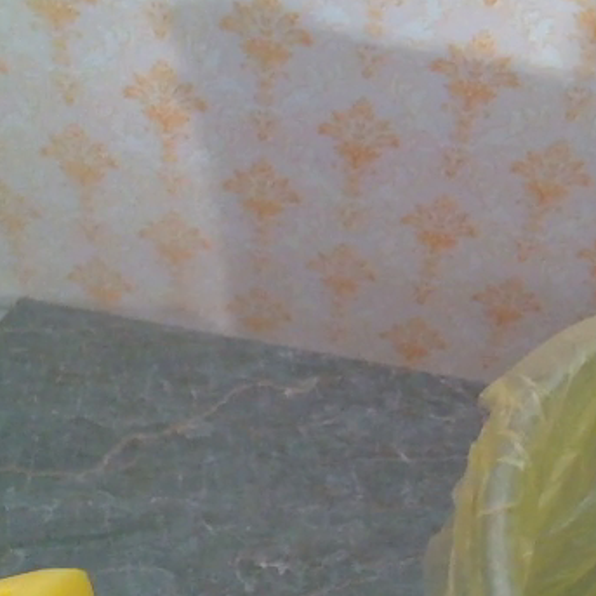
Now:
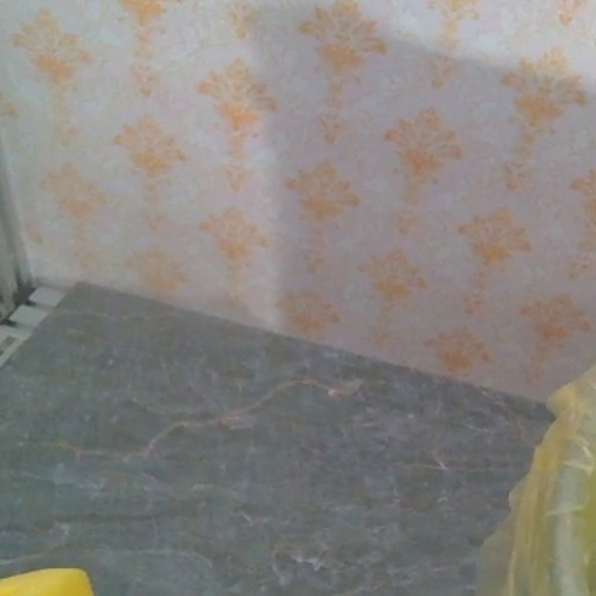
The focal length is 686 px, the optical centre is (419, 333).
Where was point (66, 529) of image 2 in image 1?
[21, 554]
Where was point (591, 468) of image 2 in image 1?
[524, 463]
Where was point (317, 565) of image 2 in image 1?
[282, 569]
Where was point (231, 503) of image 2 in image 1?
[191, 513]
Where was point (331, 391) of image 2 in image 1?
[287, 391]
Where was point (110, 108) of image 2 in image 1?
[33, 118]
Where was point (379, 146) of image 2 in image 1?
[314, 141]
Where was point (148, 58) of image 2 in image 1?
[67, 64]
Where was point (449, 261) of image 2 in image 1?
[395, 252]
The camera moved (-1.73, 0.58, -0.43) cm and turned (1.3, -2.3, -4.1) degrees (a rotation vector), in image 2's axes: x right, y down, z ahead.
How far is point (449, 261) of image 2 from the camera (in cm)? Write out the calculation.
In image 1: (395, 252)
Lens distortion: small
Without the rotation = (395, 252) rotated by (-1.3, 2.3, 4.1) degrees = (428, 267)
Disparity in x = 428 - 449 = -21 px
Pixels from centre = 428 - 419 = 9 px
Depth = (focal length * move right - pixels from centre * move ahead) / disparity = (686 * (-1.73) - 9 * (-0.43)) / (-21) = (-1186.78 - (-3.87)) / (-21) = -1182.91 / (-21) = 56.3 cm
